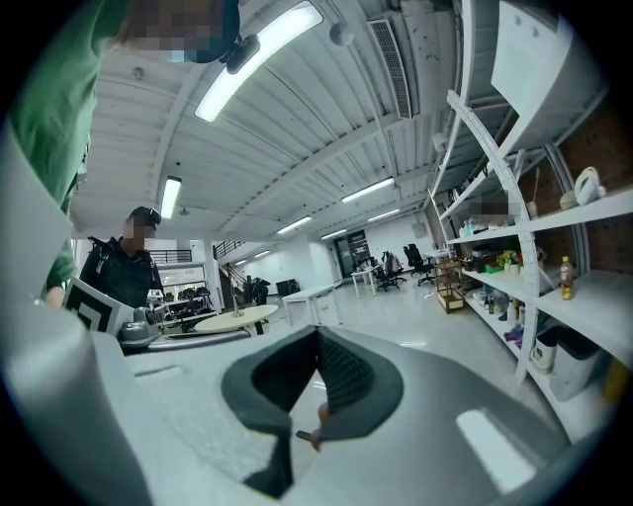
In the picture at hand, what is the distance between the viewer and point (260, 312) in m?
1.54

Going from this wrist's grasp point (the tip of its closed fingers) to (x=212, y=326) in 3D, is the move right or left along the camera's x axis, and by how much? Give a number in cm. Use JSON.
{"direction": "left", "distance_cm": 103.0}

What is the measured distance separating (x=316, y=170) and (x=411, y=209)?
12.677 ft

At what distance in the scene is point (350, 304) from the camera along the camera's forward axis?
3.64m

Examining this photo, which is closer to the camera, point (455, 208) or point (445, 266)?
point (455, 208)

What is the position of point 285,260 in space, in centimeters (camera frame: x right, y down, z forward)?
(-122.9, 29.3, 523.8)

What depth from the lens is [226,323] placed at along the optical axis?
122.9 cm

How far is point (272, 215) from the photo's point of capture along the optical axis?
157.99 inches

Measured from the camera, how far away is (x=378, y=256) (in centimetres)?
498.1

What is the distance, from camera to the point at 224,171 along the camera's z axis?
75.97 inches

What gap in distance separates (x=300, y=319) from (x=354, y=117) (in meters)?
3.93

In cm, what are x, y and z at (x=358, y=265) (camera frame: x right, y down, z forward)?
(117.4, 39.6, 439.6)

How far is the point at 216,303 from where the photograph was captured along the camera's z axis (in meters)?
3.11

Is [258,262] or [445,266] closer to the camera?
[445,266]

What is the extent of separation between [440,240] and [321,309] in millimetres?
4422

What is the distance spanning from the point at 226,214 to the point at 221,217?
208 millimetres

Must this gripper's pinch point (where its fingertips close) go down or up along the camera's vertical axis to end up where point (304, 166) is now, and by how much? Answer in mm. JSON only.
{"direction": "up", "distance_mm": 1441}

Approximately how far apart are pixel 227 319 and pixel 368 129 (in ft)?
9.60

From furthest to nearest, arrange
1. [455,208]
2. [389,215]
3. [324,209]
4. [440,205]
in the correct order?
[389,215]
[324,209]
[440,205]
[455,208]

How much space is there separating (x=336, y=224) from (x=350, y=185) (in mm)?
1910

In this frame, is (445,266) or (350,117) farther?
(445,266)

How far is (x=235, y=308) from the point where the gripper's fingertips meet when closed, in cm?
177.4

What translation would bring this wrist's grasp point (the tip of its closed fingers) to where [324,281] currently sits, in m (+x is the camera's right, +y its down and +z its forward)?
(0.188, 0.946, 4.955)

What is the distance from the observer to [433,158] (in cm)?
254.6

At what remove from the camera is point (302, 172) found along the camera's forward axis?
7.316ft

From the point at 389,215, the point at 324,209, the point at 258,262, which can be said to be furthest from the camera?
the point at 258,262

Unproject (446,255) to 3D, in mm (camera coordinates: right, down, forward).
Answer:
(3151, 79, 3039)
